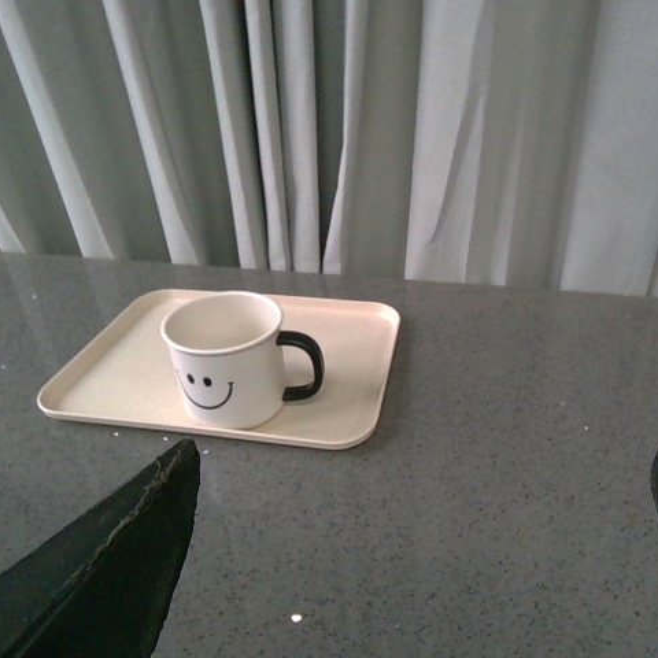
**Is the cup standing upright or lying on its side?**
upright

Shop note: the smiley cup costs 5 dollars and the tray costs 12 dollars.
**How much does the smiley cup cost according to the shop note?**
5 dollars

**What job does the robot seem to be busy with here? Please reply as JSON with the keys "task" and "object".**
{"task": "picking up or placing an item on a tray", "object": "mug"}

**Estimate the left/right move needed to align the gripper with the mug seen at (224, 359). In millimetres, please.**
left by 125 mm

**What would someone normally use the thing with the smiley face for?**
drinking coffee or tea

